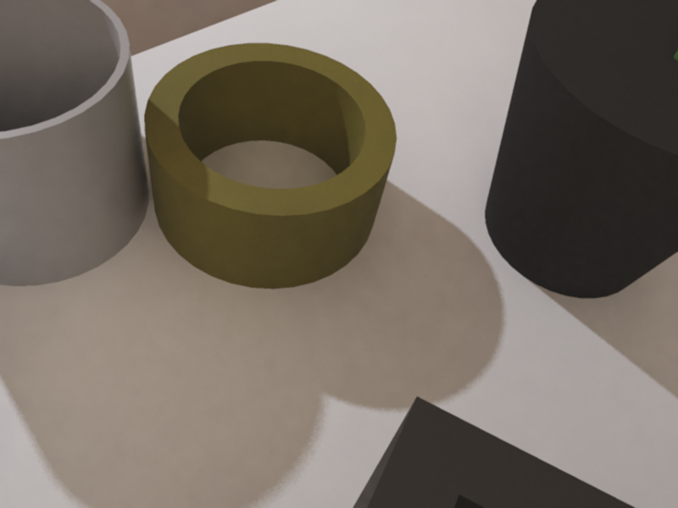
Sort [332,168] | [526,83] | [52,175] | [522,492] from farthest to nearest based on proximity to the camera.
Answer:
[332,168], [526,83], [52,175], [522,492]

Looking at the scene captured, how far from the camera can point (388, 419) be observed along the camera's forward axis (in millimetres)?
243

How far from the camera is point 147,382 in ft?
0.779

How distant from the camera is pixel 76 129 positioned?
209 mm

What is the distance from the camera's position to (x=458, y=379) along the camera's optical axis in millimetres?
257

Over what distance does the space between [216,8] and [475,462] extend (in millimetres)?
598

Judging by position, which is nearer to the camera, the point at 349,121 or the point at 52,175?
the point at 52,175

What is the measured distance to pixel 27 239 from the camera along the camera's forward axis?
232 millimetres

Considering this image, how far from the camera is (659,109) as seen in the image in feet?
0.701

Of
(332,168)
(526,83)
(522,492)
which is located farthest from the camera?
(332,168)

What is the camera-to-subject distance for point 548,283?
28.7 centimetres

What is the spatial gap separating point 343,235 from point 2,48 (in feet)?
0.526

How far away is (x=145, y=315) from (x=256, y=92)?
114mm

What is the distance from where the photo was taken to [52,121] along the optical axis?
202 millimetres

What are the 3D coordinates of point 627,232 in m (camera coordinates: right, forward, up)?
(0.108, 0.240, 0.008)

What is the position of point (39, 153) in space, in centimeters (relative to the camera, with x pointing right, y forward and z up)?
(-9.6, 20.5, 3.2)

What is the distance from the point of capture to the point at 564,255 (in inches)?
10.47

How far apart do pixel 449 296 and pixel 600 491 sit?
171mm

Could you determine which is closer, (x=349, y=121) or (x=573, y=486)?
(x=573, y=486)

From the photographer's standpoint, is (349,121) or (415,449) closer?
(415,449)

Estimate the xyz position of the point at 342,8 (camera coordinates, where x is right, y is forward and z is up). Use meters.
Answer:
(0.002, 0.402, 0.154)

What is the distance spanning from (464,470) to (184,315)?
16.8 cm

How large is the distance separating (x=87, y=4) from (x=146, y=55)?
0.344 feet
